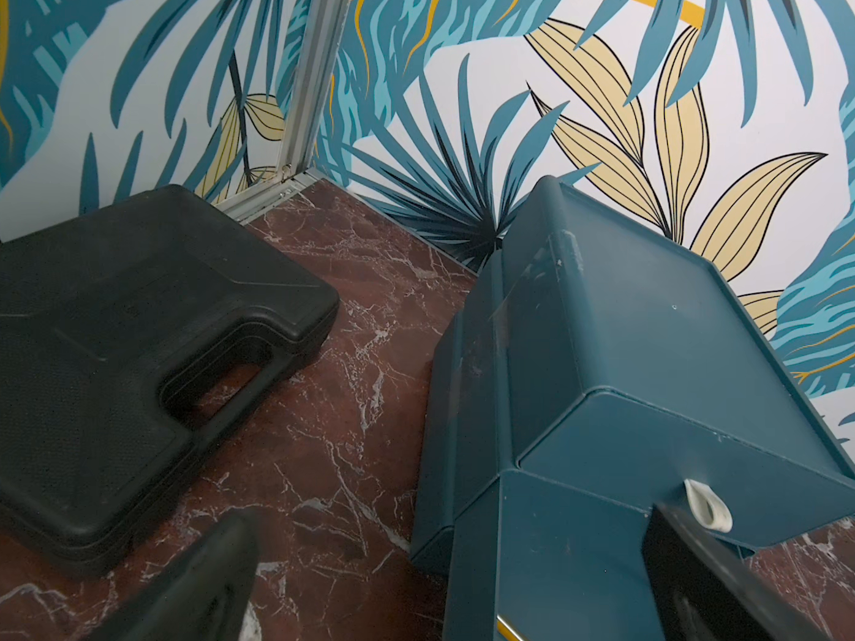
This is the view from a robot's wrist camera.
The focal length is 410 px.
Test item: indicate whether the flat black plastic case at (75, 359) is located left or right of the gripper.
left
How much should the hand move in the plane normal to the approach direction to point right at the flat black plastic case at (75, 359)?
22.1 cm to the left; 5.3 cm down
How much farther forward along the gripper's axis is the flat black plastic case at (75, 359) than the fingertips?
13.6 cm
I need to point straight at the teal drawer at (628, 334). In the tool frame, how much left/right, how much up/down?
9.4 cm to the right; 2.9 cm down
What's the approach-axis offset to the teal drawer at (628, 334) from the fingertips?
12.4 cm
